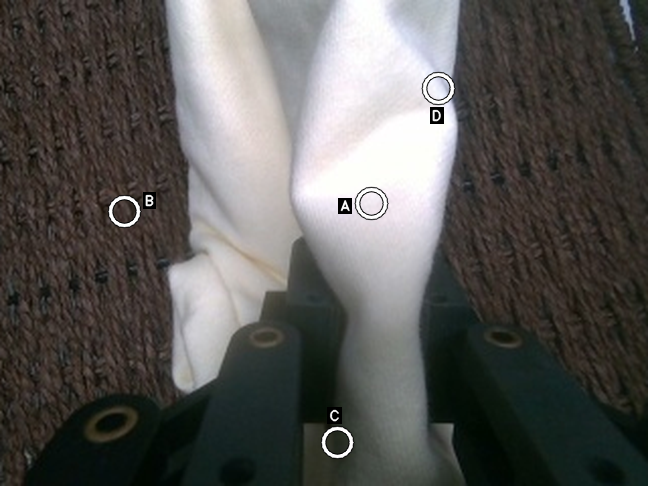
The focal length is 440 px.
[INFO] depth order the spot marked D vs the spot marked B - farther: the spot marked B
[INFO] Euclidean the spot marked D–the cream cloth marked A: 24 millimetres
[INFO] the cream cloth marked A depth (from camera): 76 millimetres
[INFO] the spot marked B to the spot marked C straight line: 107 millimetres
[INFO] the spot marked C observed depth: 81 millimetres
